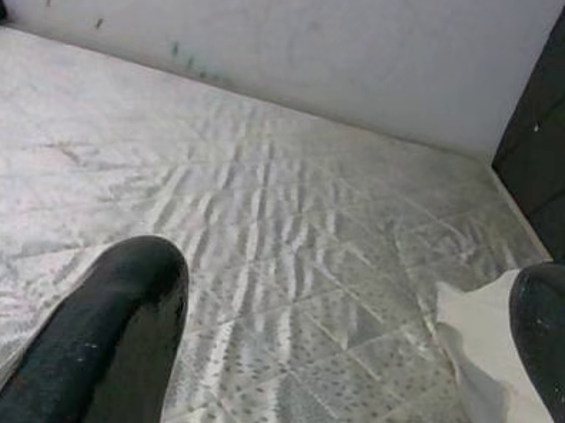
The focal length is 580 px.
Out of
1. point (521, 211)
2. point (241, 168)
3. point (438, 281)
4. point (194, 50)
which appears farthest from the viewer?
point (194, 50)

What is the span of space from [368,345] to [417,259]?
27.0 centimetres

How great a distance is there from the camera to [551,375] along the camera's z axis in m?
0.09

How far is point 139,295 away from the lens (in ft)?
0.27

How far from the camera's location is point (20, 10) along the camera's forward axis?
4.632 ft

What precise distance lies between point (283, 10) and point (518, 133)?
2.047ft

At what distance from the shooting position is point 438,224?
3.552 ft

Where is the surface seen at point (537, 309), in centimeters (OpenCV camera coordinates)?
(4.2, 1.6, 9.3)

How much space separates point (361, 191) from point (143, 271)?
104.7 cm

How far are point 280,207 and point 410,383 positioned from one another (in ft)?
1.32

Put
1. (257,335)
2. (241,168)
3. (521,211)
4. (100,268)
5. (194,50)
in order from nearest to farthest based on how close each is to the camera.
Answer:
(100,268), (257,335), (241,168), (521,211), (194,50)

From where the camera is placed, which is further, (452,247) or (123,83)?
(123,83)

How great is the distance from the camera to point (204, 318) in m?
0.68

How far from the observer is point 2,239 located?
2.345 ft

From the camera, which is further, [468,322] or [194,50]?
[194,50]

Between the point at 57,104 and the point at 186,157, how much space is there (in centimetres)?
26.6

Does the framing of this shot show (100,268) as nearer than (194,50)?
Yes

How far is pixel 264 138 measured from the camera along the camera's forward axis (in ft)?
4.00

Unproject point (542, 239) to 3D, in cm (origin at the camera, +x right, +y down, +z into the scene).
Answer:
(52.1, 5.7, 112.7)

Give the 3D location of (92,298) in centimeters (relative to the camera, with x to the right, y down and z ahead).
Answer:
(-2.5, 1.2, 7.9)

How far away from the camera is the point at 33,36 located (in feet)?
4.55

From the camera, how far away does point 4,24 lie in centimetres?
140.6

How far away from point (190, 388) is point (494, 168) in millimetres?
1091
